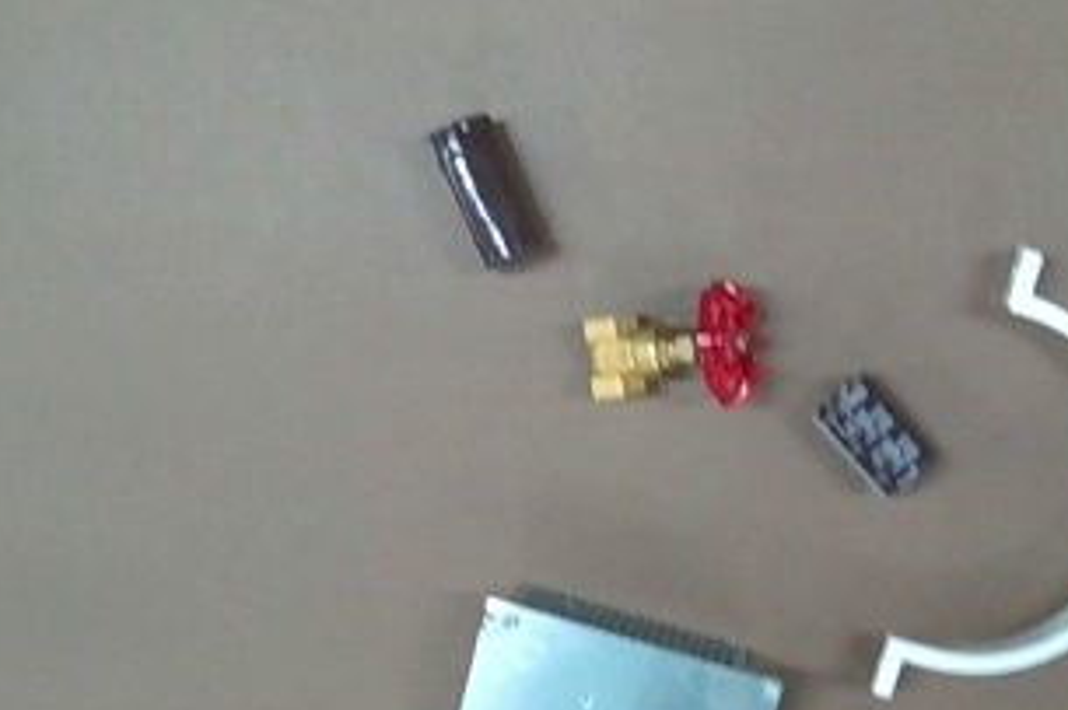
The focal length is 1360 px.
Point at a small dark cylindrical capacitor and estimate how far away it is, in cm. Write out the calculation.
Location: (474, 152)
Endpoints: (460, 119), (520, 260)
Apparent size = √((520 − 460)² + (260 − 119)²) = 153 px
Real size ≈ 6.3 cm
Depth = focal length × real size ÷ apparent size = 1360 × 6.3 ÷ 153 = 56.0 cm
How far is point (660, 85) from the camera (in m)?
0.576
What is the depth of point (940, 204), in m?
0.572
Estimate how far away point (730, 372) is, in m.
0.549
